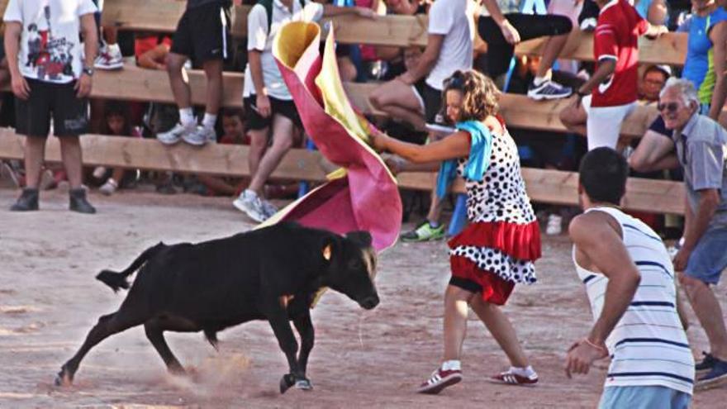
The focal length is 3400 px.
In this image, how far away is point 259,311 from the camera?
1805 cm

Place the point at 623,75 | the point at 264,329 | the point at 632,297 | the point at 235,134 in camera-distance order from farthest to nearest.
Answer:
the point at 235,134, the point at 623,75, the point at 264,329, the point at 632,297

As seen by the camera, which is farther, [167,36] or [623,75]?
[167,36]

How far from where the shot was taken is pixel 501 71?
95.3ft

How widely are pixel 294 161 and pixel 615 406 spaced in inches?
720

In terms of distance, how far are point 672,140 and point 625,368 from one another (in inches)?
564

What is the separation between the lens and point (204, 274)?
18.2 meters

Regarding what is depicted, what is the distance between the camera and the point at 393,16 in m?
30.2

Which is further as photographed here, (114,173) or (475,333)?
(114,173)

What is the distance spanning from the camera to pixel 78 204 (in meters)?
29.8

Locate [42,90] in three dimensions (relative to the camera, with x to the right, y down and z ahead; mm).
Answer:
(-2778, -987, 29391)

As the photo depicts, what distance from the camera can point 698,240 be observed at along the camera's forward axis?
19.4 metres

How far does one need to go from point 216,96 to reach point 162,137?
1.00 metres

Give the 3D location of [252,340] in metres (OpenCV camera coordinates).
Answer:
(-0.71, 0.87, 21.73)

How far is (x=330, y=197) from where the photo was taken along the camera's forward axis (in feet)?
65.7

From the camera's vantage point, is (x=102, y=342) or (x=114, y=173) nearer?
(x=102, y=342)

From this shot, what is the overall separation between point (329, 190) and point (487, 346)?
262 cm

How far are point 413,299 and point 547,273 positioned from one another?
2.21m

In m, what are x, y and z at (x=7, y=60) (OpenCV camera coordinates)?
(-3.10, -1.25, 29.56)

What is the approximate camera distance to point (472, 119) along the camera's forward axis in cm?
1881

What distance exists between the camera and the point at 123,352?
2039cm

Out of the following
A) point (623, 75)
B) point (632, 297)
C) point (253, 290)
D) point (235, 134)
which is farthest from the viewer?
point (235, 134)

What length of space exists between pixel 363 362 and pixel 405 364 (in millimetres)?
261
